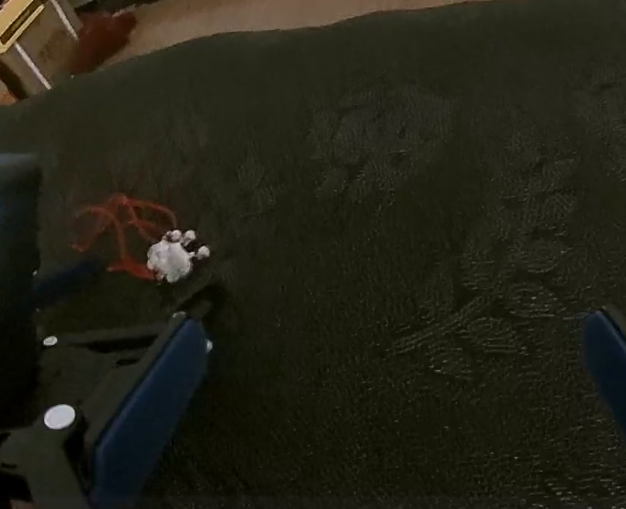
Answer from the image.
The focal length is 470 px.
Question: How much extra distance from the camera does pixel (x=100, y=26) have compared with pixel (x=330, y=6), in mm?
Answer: 216

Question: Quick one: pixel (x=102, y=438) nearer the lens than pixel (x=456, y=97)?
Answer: yes

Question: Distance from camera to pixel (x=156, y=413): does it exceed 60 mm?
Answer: yes

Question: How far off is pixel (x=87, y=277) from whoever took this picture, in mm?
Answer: 285

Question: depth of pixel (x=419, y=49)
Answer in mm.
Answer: 301

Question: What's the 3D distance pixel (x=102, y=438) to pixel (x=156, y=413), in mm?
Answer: 19

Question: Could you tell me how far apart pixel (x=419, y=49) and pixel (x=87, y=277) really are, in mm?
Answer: 280

